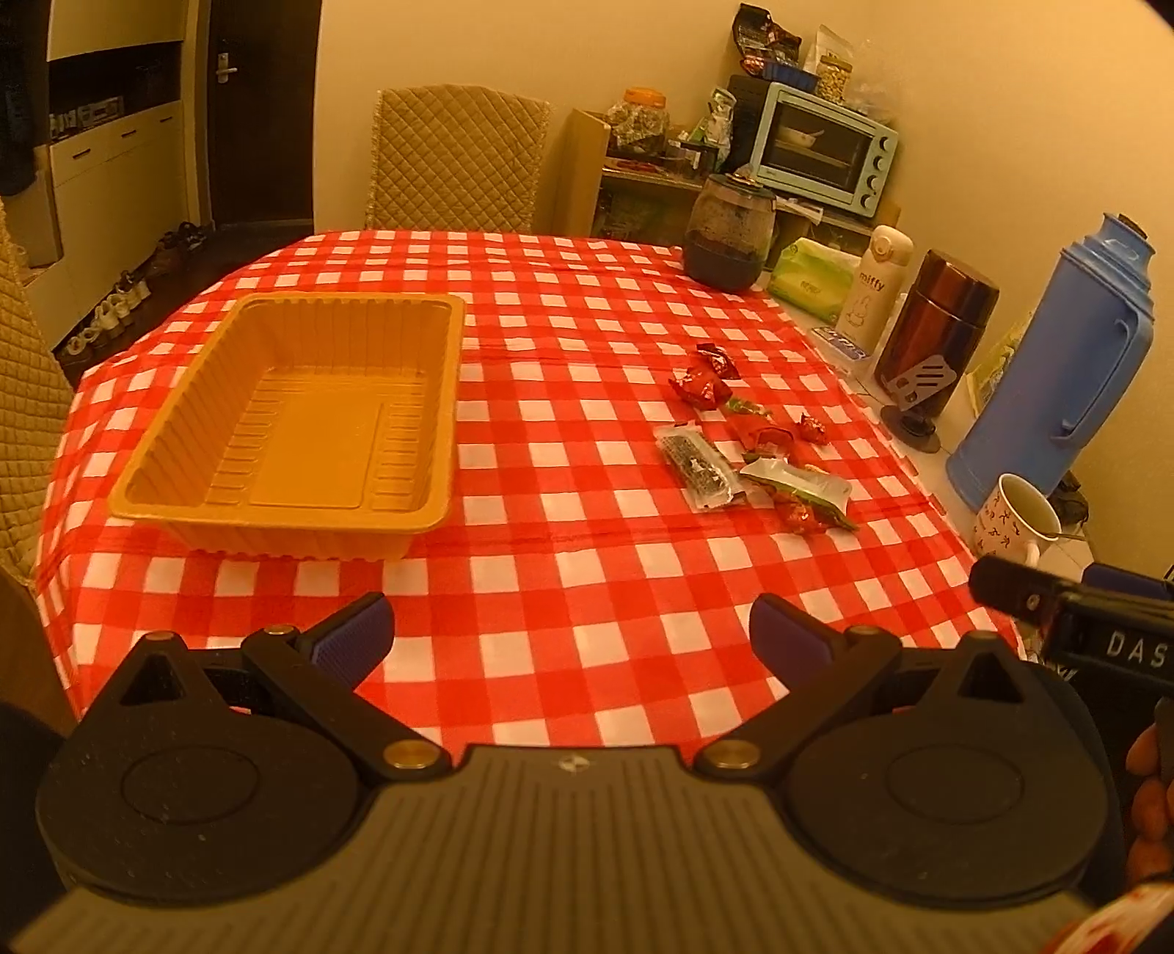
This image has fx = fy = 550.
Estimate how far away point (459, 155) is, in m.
1.18
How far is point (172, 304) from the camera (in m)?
1.92
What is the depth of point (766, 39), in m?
1.18
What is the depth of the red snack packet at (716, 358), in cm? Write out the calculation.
True size ≈ 5.4 cm
Edges: (702, 343), (736, 379)
Apparent size = √((736 − 702)² + (379 − 343)²) = 50 px
Depth = focal length × true size / apparent size = 550 × 5.4 / 50 = 59.4 cm
